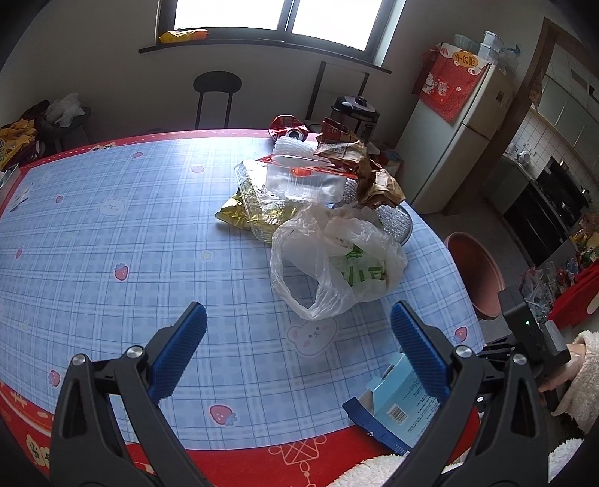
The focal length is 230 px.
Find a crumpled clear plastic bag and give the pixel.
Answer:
(337, 262)

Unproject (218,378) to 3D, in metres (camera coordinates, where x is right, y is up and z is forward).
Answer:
(-0.091, -0.154, 0.213)

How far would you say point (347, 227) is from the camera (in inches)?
10.68

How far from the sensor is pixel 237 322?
26.1 centimetres

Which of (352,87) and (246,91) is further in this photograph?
(352,87)

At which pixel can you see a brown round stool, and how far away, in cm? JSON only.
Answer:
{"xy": [476, 273], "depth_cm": 55.3}

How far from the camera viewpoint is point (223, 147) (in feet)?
1.58

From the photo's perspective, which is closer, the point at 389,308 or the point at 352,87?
the point at 389,308

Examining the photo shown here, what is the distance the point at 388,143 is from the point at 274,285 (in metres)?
1.97

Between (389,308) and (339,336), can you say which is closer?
(339,336)

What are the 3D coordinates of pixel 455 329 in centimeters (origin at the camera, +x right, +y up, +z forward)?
(24.8, -14.3, 28.8)

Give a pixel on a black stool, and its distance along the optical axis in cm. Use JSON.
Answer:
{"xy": [217, 89], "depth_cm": 89.3}

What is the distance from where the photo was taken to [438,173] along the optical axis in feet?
4.51

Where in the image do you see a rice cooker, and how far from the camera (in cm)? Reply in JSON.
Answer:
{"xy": [354, 112], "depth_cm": 108.4}

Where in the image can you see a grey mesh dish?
(396, 221)

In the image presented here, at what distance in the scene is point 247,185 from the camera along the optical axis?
363mm

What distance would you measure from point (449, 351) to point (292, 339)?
0.721 ft

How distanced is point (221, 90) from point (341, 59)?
780mm

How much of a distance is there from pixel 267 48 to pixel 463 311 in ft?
4.58

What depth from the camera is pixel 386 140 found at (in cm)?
176.7

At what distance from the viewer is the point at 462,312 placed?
29.8cm

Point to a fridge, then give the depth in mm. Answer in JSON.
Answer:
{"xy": [456, 138], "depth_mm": 1146}

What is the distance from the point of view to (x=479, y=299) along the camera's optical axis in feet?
1.71
